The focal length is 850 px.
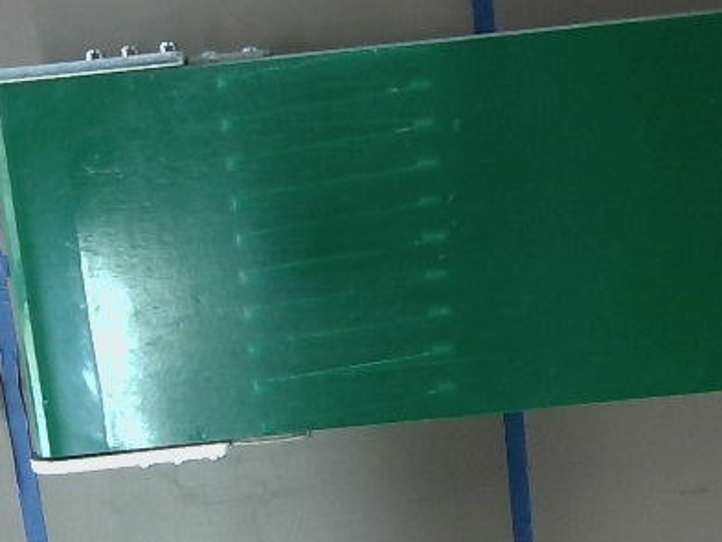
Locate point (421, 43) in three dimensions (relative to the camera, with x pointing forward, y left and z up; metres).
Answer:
(0.329, -0.023, 0.087)

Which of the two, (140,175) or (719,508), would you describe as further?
(719,508)

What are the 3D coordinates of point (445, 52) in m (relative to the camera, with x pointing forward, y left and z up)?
(0.331, -0.032, 0.084)

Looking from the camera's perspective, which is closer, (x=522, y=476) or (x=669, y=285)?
(x=669, y=285)

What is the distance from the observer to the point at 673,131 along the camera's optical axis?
13.54 inches

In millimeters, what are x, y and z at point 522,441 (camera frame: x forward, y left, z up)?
(425, -79, -84)

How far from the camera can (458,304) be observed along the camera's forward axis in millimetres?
344

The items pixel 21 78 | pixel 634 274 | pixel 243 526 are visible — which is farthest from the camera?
pixel 243 526

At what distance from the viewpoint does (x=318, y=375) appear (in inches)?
13.44

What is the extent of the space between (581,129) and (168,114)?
0.528ft

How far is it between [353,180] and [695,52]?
141 millimetres

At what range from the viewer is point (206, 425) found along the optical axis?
0.339 m

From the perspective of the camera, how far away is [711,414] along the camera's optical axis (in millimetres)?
432

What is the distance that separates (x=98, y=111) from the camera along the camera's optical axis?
320 millimetres

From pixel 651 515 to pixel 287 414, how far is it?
209 mm

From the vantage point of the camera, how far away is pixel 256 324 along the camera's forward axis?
0.337 meters

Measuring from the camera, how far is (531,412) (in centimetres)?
42.4

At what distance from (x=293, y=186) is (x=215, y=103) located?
0.043 m

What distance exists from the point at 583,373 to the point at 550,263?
1.86 inches

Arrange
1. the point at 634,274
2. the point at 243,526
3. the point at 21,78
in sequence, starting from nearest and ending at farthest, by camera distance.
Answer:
the point at 21,78 < the point at 634,274 < the point at 243,526

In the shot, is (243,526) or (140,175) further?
(243,526)

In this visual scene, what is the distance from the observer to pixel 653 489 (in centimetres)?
43.4

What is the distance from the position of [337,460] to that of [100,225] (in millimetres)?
170
